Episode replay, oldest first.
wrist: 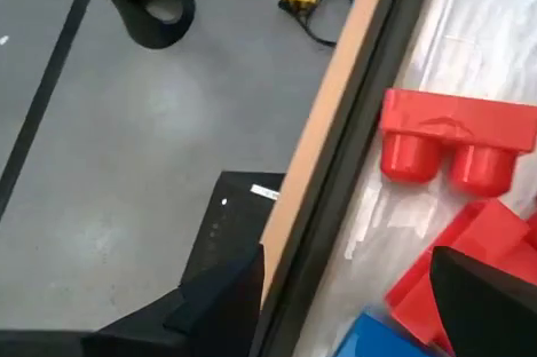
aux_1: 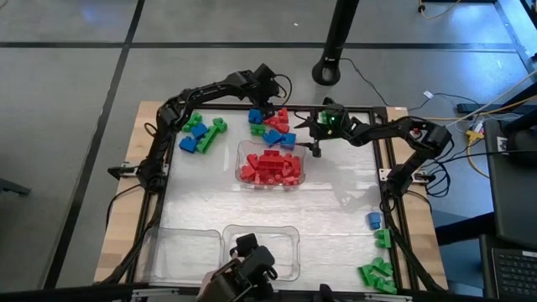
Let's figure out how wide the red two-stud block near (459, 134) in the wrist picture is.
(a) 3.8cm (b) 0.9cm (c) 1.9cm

a

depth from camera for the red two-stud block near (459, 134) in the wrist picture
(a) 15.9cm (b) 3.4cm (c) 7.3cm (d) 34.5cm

a

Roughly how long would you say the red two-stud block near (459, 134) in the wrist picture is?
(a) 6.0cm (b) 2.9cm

a

